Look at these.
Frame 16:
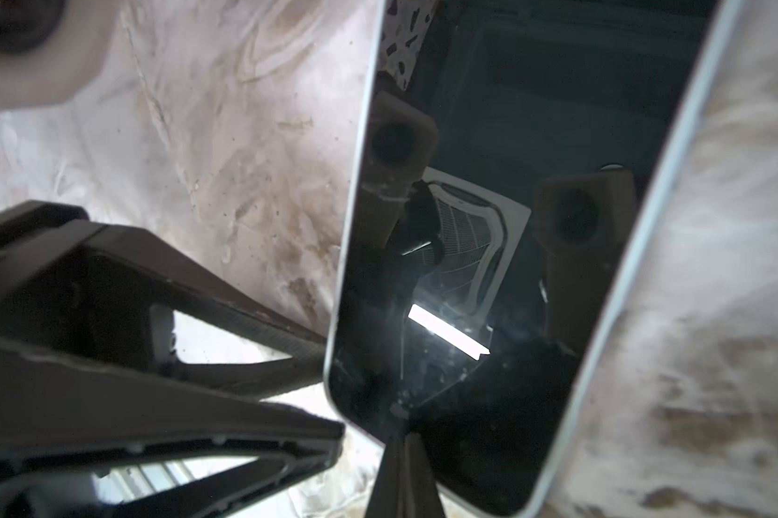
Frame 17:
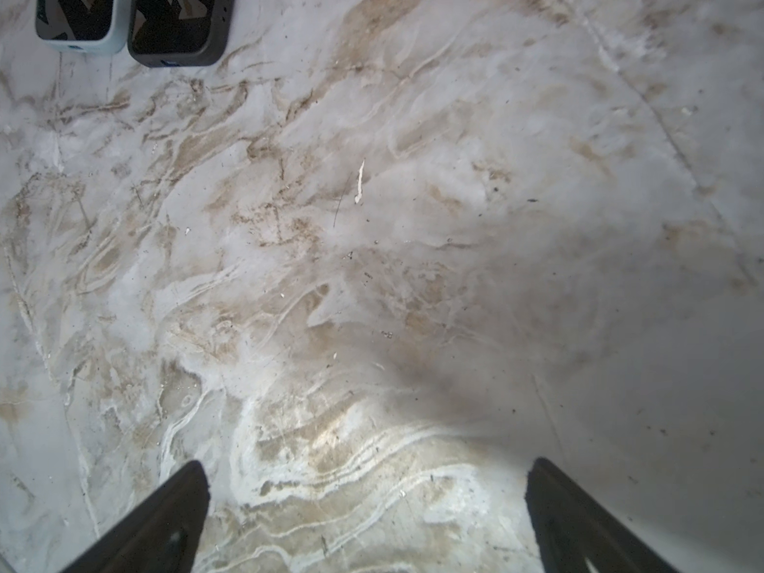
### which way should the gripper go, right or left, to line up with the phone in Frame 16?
Right.

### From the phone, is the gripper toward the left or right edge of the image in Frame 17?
Right.

